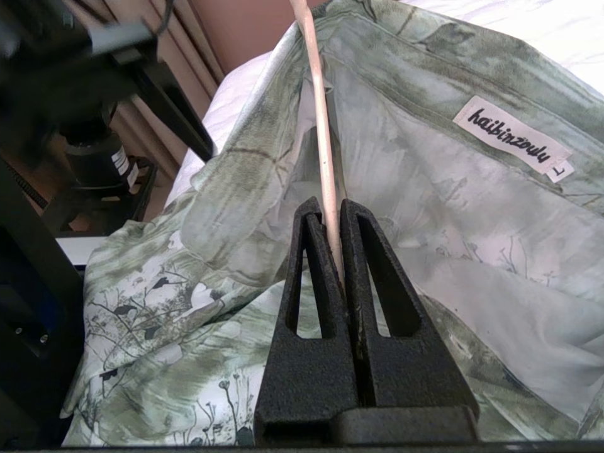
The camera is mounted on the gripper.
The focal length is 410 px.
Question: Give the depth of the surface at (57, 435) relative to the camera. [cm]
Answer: 38.5 centimetres.

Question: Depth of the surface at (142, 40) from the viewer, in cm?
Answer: 23.9 centimetres.

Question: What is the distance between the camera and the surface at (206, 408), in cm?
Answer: 29.3 centimetres.

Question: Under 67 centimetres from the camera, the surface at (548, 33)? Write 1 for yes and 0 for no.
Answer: 1

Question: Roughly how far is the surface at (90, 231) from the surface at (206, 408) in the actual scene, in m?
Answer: 0.370 metres.

